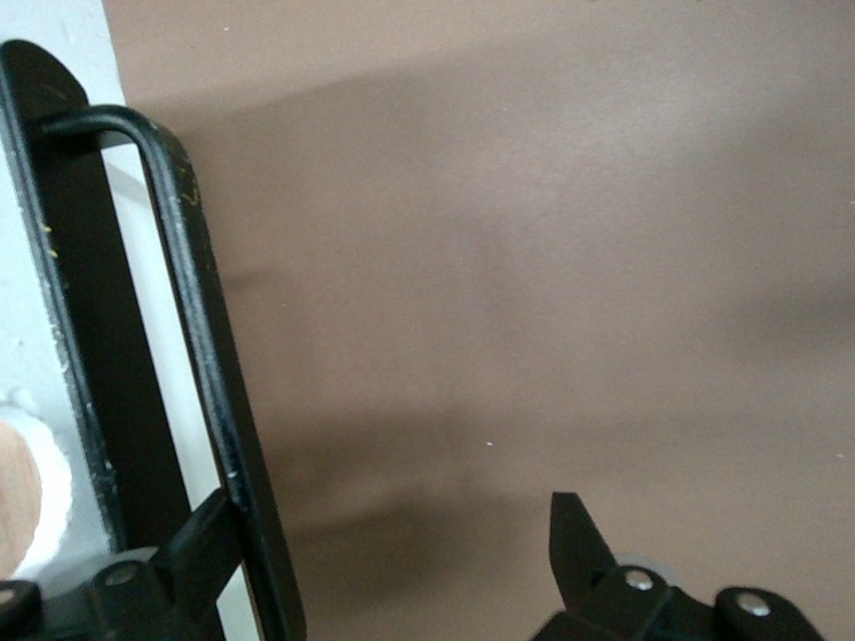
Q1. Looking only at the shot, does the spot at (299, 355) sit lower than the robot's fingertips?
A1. No.

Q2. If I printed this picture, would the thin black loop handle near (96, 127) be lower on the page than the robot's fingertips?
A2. No.

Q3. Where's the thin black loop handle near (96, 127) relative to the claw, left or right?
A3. The answer is left.

